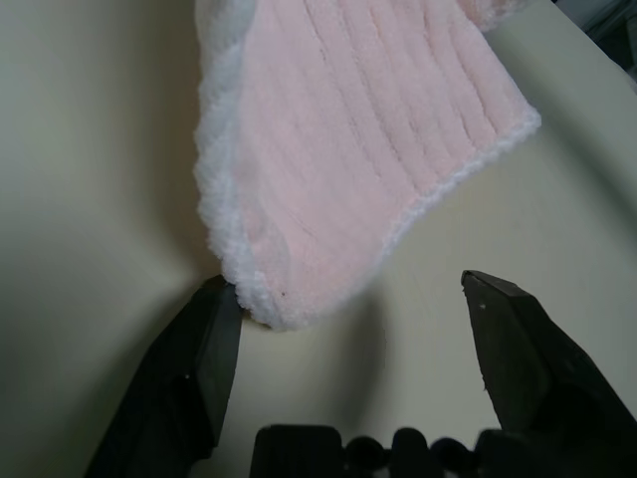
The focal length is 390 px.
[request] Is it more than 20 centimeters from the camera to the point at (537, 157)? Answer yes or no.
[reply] Yes.
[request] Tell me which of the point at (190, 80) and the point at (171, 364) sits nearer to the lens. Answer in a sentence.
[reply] In this photo, of the point at (190, 80) and the point at (171, 364), the one closer to the camera is the point at (171, 364).
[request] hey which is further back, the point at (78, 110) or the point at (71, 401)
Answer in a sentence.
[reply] Of the two, the point at (78, 110) and the point at (71, 401), the farther is the point at (78, 110).
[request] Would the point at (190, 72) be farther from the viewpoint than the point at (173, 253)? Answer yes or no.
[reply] Yes.
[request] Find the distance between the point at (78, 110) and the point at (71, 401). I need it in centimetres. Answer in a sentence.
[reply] Taking depth into account, the point at (78, 110) and the point at (71, 401) are 8.4 centimeters apart.
